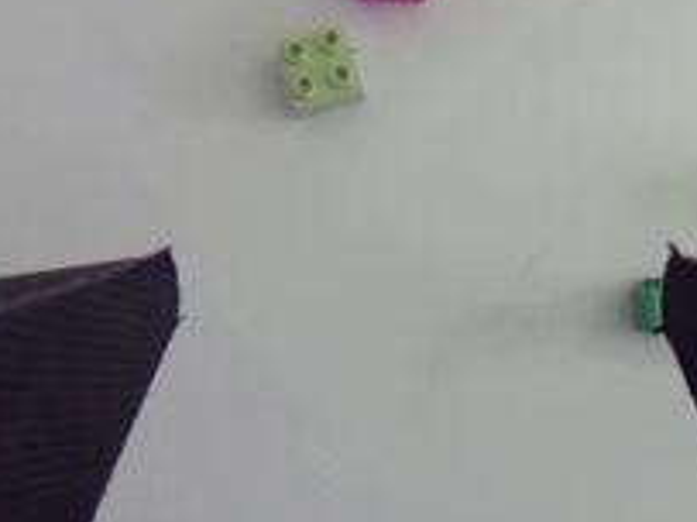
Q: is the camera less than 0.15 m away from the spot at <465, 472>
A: no
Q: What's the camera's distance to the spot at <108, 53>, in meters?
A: Roughly 0.355 m from the viewpoint.
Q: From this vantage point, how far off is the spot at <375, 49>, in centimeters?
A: Its depth is about 34.3 cm.
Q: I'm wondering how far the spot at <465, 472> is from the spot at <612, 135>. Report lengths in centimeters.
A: ~16.4 cm
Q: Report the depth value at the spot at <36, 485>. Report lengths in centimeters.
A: The depth is 7.7 cm.
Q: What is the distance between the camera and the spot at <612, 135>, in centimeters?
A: Maybe 33.2 cm.
